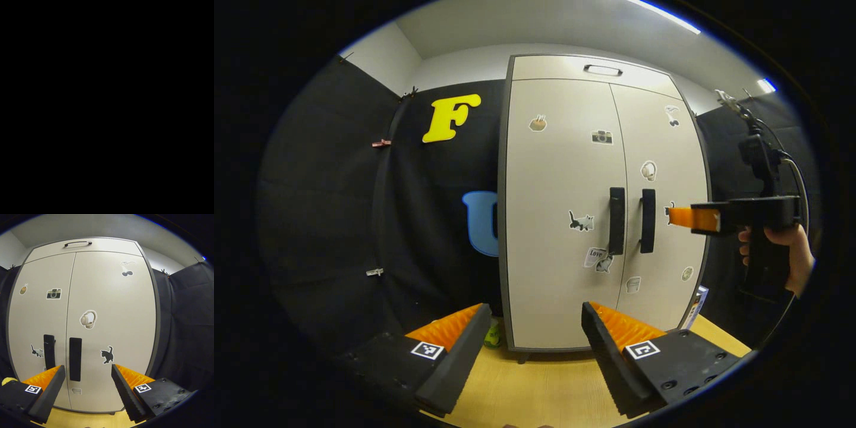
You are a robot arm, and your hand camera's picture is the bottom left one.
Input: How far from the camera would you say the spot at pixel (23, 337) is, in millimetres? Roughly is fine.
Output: 224 millimetres
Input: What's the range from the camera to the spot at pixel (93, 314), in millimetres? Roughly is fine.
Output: 246 millimetres
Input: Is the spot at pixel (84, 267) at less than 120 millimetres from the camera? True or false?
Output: false
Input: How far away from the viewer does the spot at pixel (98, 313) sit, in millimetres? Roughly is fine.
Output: 247 millimetres
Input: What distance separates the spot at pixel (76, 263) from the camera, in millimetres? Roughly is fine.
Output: 246 millimetres
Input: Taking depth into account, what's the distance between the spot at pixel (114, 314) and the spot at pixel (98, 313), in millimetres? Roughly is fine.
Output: 44 millimetres
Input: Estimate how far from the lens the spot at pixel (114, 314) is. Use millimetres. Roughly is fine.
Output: 250 millimetres
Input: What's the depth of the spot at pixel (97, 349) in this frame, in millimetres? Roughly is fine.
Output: 244 millimetres
